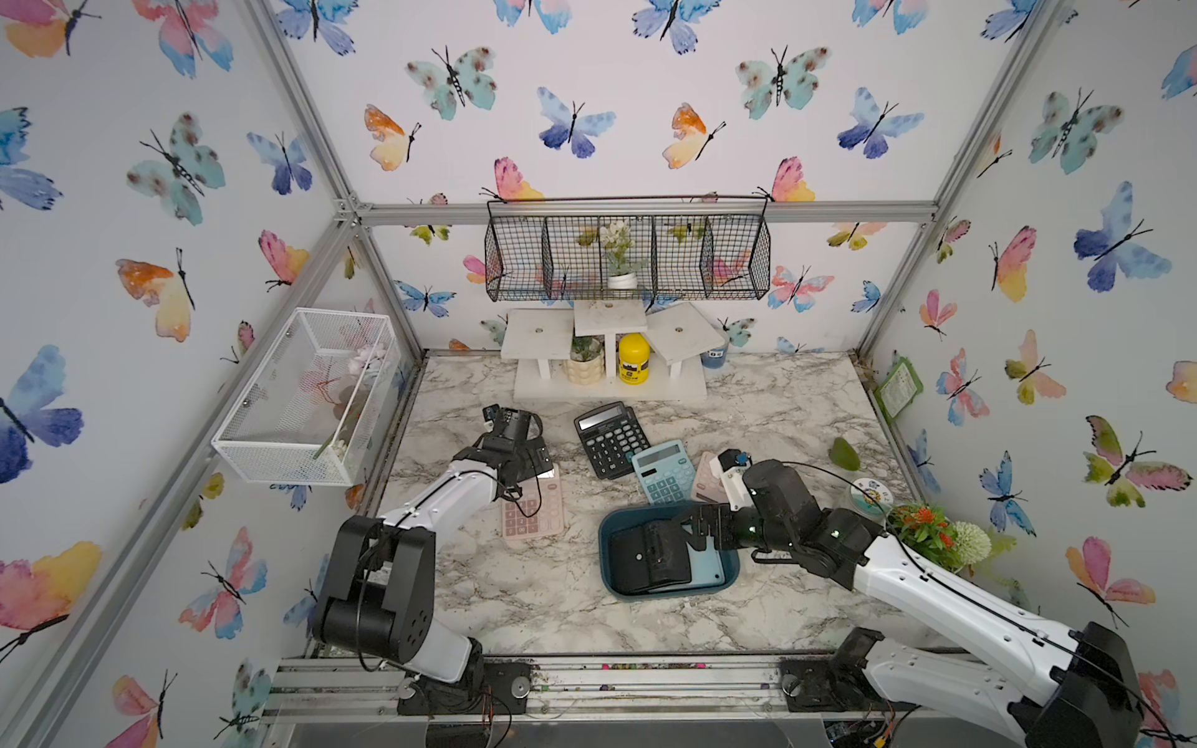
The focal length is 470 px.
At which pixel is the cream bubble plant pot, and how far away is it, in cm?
(585, 364), 109.3 cm
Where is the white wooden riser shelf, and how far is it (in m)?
(540, 343), 1.042 m
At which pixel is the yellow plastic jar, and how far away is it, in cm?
(634, 350), 107.2 cm
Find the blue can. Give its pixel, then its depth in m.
(715, 358), 1.169 m
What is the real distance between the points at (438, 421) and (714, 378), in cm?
67.7
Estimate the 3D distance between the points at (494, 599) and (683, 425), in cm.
53.6
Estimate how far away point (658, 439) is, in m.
1.065
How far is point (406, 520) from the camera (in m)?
0.490
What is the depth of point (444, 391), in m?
1.156
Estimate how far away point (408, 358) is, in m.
1.240
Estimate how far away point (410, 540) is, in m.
0.456
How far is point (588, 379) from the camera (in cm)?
113.0
